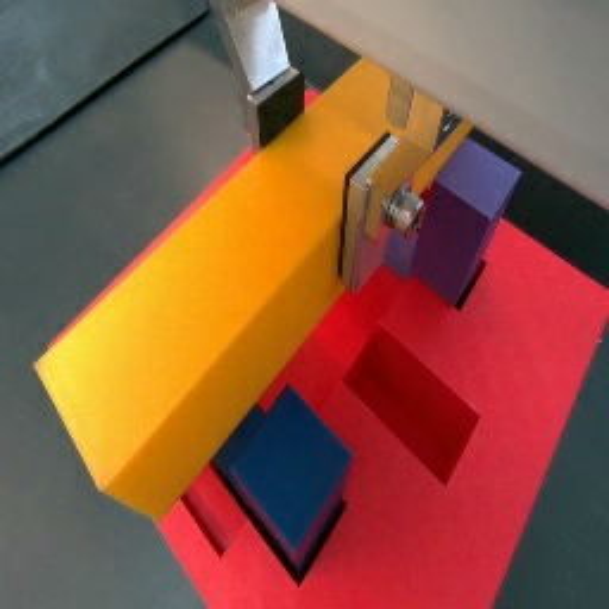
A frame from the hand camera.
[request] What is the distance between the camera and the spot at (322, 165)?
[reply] 5.0 in.
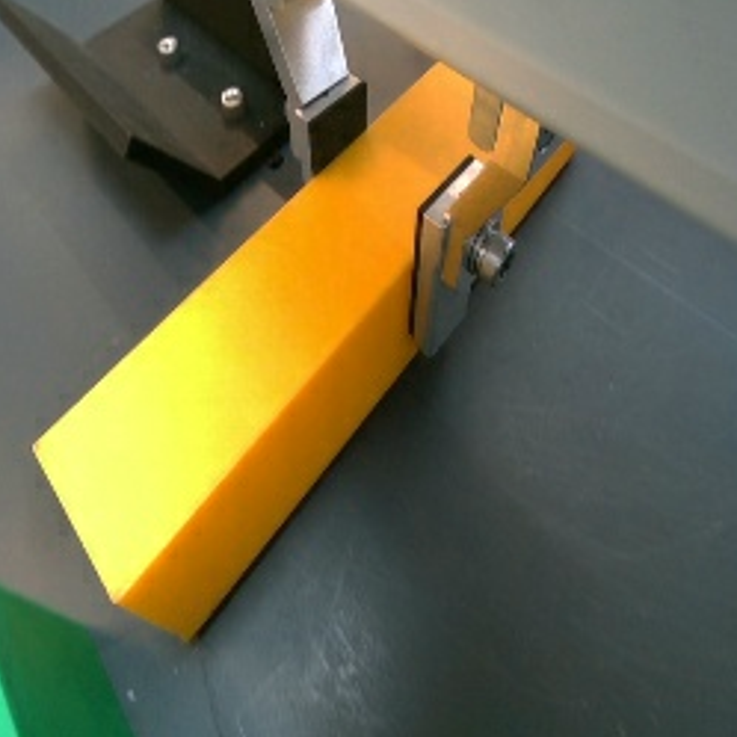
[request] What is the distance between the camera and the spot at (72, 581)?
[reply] 5.1 in.
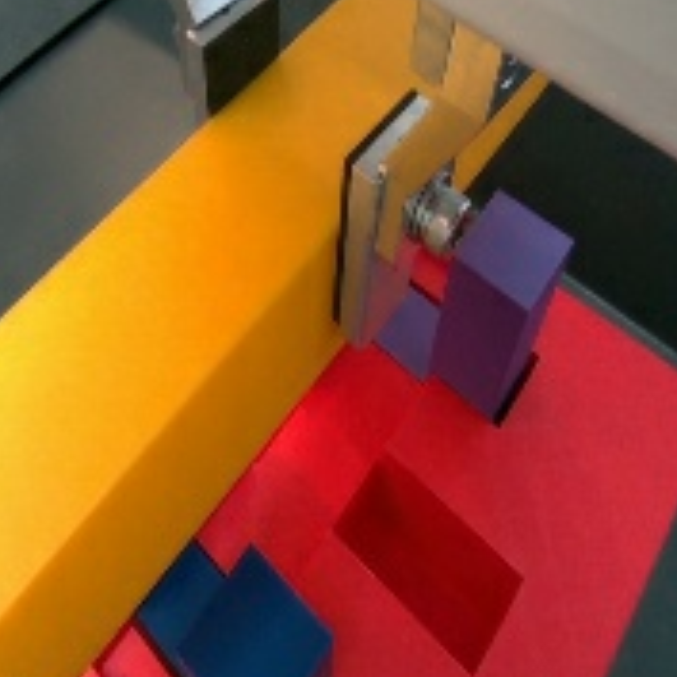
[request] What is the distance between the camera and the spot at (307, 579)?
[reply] 8.5 in.
